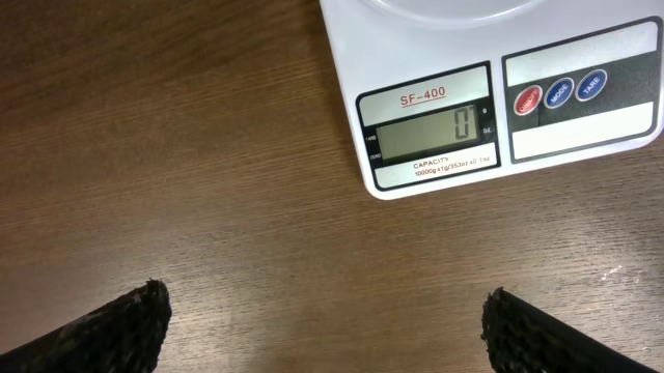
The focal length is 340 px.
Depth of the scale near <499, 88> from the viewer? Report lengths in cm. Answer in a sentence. It's 16.8 cm away.
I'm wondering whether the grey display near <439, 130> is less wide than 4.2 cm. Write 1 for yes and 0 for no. 1
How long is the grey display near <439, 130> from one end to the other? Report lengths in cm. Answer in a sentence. That's around 5.1 cm.
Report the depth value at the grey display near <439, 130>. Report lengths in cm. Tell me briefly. Around 17.8 cm.
